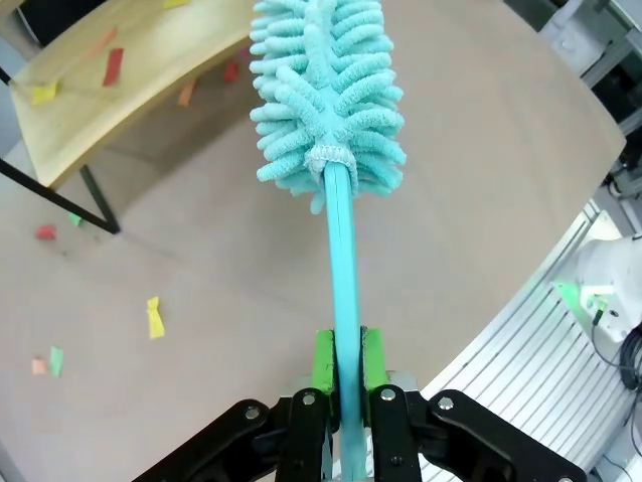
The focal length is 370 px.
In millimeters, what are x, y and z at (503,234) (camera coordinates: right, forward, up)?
(249, 457, 9)

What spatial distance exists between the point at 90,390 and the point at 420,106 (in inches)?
23.60

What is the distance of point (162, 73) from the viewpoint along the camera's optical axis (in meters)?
0.299

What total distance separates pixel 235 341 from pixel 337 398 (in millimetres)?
312

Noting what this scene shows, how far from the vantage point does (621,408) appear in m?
0.538

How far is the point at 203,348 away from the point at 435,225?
324 mm

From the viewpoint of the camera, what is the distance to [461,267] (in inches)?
17.45

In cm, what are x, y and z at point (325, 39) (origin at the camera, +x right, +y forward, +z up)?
(0.2, 13.3, 8.2)

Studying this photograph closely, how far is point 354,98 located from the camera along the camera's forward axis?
13.1 centimetres

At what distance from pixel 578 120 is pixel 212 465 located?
0.710 meters

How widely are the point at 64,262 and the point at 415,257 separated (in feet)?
1.535

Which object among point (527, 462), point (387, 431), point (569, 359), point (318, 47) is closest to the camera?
point (527, 462)

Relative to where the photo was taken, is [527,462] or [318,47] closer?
[527,462]

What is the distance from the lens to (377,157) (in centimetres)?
14.6

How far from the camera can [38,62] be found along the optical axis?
303 millimetres

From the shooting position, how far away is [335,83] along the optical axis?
134 millimetres

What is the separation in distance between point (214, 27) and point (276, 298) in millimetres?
307

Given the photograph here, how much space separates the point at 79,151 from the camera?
0.915ft

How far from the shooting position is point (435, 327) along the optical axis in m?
0.426

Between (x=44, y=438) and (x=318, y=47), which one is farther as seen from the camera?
(x=44, y=438)

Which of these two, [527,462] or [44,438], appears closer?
[527,462]

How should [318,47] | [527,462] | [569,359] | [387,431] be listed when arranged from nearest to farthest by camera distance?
[527,462] < [387,431] < [318,47] < [569,359]

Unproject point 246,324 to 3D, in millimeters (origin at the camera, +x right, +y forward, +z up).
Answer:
(-88, 414, -97)
